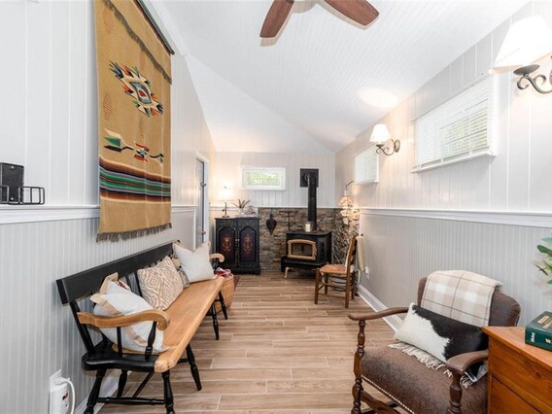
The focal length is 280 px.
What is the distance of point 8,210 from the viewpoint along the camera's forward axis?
1238 millimetres

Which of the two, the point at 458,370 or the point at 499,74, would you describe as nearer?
the point at 458,370

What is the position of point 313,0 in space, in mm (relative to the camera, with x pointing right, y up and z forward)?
(251, 1372, 1863)

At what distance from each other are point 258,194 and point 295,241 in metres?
1.42

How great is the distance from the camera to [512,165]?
5.16ft

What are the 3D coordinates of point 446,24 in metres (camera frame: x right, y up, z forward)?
(1.12, 1.20, 1.81)

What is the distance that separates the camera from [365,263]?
12.7ft

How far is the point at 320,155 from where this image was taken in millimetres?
5906

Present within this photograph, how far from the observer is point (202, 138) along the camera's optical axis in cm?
482

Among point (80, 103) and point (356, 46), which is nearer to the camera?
point (80, 103)

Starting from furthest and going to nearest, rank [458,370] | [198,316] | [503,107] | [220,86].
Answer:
[220,86] > [198,316] > [503,107] > [458,370]

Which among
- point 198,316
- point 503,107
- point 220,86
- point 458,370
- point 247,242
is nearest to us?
point 458,370

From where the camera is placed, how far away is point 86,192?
1.78m

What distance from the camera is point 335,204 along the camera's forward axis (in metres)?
5.82

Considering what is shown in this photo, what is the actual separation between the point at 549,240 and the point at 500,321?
627 mm

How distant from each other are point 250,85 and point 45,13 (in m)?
2.90

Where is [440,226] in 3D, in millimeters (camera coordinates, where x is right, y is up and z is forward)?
(1332, -161, 2229)

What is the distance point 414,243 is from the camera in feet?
8.65

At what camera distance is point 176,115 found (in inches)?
136

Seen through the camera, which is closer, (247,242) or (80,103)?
(80,103)

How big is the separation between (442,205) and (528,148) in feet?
2.64

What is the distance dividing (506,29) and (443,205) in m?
1.19

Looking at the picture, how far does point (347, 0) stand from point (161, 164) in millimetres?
2040
